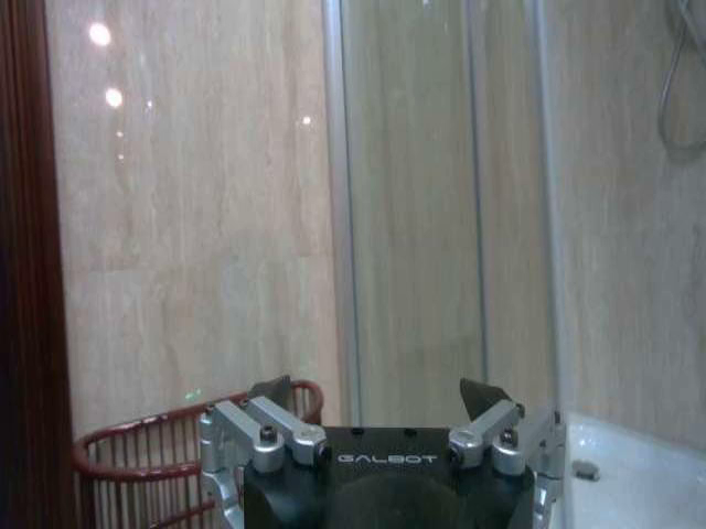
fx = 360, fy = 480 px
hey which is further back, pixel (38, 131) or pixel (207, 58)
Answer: pixel (207, 58)
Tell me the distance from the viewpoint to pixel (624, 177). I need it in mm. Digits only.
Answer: 1045
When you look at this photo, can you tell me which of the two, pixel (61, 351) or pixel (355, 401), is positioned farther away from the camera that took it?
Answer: pixel (355, 401)
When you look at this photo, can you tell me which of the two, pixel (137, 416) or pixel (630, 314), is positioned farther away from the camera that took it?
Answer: pixel (630, 314)
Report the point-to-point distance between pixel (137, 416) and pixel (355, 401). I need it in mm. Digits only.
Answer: 416
